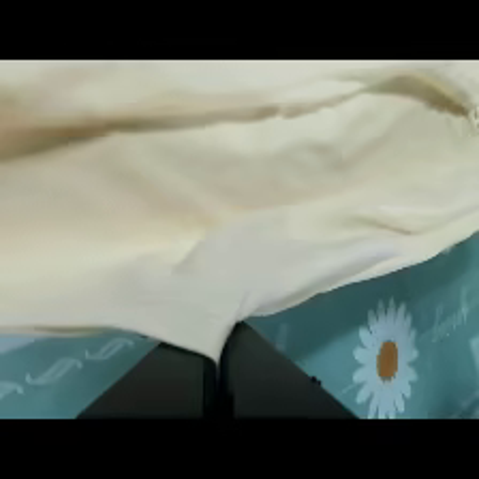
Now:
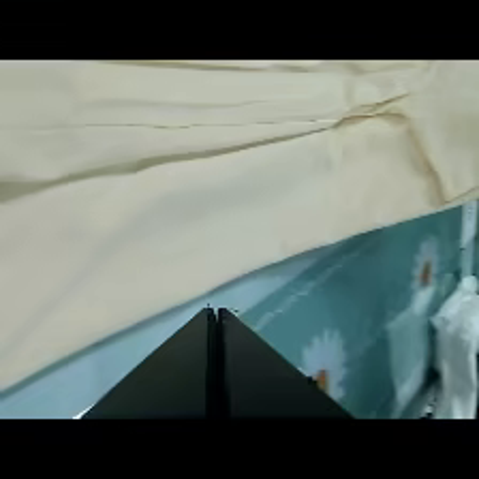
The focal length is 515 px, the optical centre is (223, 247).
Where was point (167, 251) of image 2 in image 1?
[228, 173]
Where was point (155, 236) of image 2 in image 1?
[217, 157]
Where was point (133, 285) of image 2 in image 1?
[196, 193]
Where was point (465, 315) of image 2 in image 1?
out of view
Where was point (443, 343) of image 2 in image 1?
out of view
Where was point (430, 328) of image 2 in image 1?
out of view
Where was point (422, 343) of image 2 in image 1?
out of view
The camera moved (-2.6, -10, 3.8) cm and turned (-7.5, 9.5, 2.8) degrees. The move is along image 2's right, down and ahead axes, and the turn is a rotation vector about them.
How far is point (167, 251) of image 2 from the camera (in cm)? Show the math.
Match in image 1: (228, 173)
Lens distortion: small
Corrected for the turn = (228, 173) rotated by (7.5, -9.5, -2.8) degrees = (135, 103)
Parallax in y = 103 − 251 = -148 px
Pixels from centre = 103 − 247 = -144 px
Depth = (focal length × move down − pixels from centre × move ahead) / parallax = (515 × (-10) − (-144) × 3.8) / (-148) = (-5150 − (-547.2)) / (-148) = -4602.8 / (-148) = 31.1 cm
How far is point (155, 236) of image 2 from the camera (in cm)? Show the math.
Match in image 1: (217, 157)
Lens distortion: small
Corrected for the turn = (217, 157) rotated by (7.5, -9.5, -2.8) degrees = (123, 86)
Parallax in y = 86 − 236 = -150 px
Pixels from centre = 86 − 247 = -161 px
Depth = (focal length × move down − pixels from centre × move ahead) / parallax = (515 × (-10) − (-161) × 3.8) / (-150) = (-5150 − (-611.8)) / (-150) = -4538.2 / (-150) = 30.3 cm
